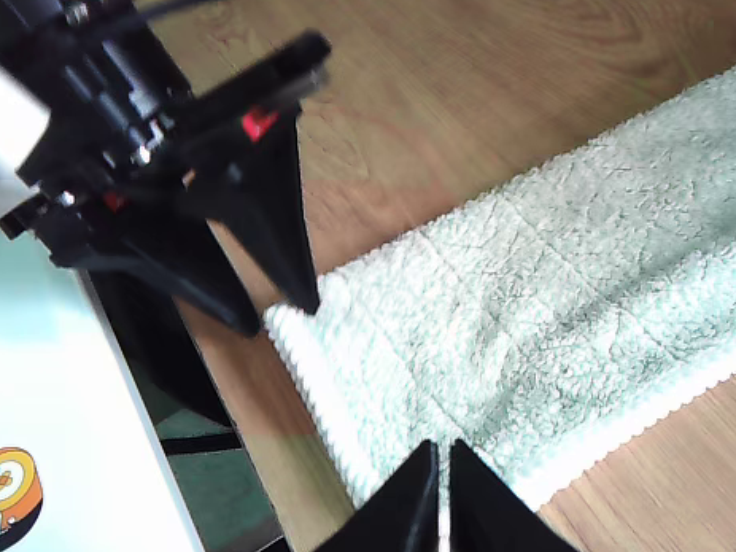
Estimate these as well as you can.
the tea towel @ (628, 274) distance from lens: 298mm
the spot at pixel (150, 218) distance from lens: 306mm
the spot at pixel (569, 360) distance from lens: 280mm
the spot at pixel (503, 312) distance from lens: 301mm
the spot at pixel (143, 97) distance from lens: 254mm
